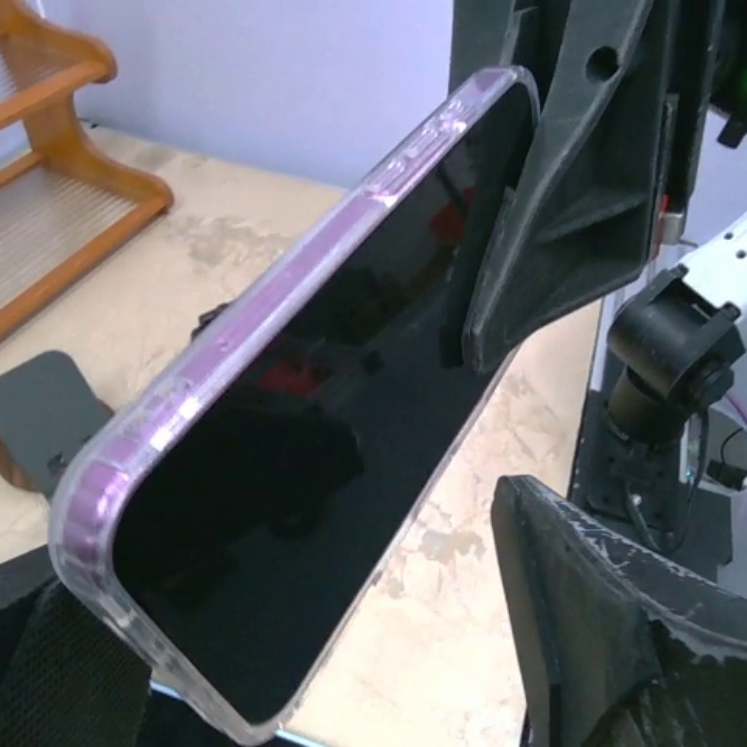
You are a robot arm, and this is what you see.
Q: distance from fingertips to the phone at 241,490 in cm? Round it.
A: 5
